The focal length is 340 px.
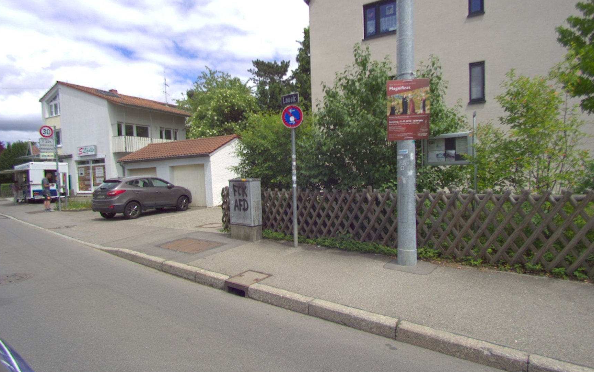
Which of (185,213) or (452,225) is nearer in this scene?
(452,225)

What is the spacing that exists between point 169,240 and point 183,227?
2159 mm

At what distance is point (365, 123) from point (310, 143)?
1.28 metres

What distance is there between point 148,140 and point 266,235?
24.5 meters

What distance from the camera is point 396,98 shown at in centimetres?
504

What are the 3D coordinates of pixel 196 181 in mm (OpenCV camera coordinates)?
(-5014, -220, 16847)

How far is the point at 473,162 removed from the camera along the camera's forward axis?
5.92m

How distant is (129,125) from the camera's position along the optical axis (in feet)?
93.9

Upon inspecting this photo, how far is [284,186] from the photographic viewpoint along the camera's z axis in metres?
7.83

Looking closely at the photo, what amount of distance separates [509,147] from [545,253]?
1.52 m

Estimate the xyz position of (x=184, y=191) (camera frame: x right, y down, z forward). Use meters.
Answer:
(-5.24, 0.25, 15.70)

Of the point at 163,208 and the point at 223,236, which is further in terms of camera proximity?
the point at 163,208

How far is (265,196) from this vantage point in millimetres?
7565

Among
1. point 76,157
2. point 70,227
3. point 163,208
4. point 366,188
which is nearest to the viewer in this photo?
point 366,188

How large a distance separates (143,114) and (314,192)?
27.5 meters

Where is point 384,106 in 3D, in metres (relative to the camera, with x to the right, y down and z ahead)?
(1.43, -1.27, 5.68)

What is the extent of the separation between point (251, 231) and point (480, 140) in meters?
4.58

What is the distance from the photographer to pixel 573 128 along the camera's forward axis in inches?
193

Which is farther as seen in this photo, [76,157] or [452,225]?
[76,157]

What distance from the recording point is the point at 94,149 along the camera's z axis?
27.3 metres

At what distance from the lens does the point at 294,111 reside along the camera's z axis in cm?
637

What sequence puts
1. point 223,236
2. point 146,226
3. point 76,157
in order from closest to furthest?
point 223,236, point 146,226, point 76,157

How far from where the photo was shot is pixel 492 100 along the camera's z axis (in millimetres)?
11350
